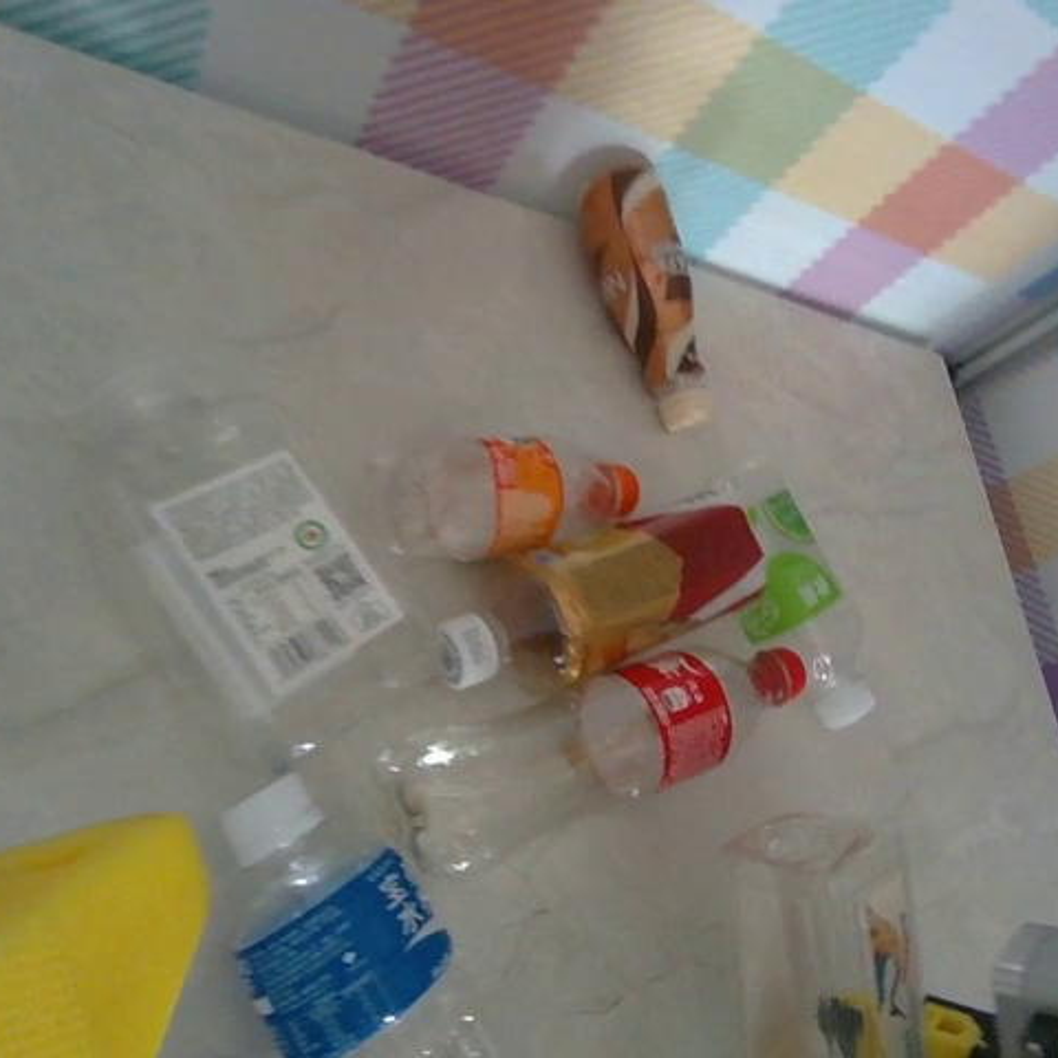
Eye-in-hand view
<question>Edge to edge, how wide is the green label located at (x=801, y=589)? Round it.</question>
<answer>about 0.04 meters</answer>
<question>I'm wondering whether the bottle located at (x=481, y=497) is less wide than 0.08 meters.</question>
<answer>yes</answer>
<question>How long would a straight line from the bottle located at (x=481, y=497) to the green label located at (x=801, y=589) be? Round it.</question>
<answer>about 0.20 meters</answer>
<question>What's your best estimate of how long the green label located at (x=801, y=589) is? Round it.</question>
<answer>about 0.06 meters</answer>
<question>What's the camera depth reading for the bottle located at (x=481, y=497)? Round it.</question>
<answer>about 0.39 meters</answer>
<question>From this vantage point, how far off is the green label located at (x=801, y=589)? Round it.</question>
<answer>about 0.49 meters</answer>
